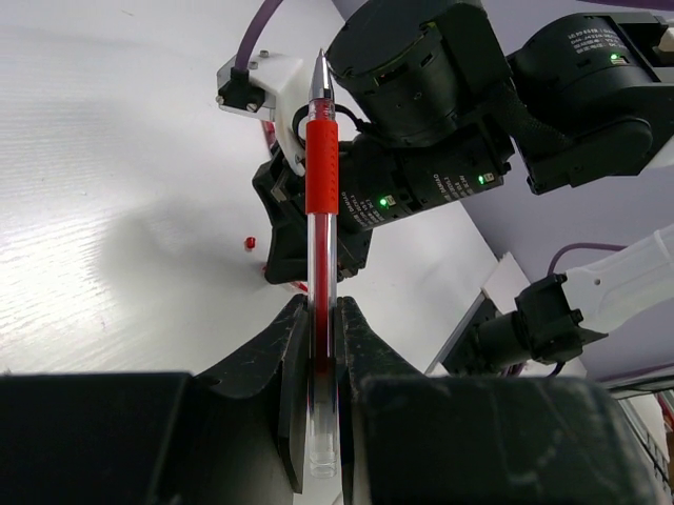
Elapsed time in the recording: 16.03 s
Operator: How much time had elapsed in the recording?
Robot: 16.03 s
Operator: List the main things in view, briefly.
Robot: Pen, black gripper fingers, robot arms, white surface, purple cables
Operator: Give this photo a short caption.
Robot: Robot gripper's view over a white surface
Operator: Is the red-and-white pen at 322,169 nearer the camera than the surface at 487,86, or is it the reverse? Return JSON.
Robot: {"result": "red-and-white pen at 322,169"}
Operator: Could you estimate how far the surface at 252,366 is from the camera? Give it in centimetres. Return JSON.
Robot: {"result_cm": 8.3}
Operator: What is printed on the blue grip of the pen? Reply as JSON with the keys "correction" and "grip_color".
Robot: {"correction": "The pen's grip is not blue, and no printing is visible on it.", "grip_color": "red"}
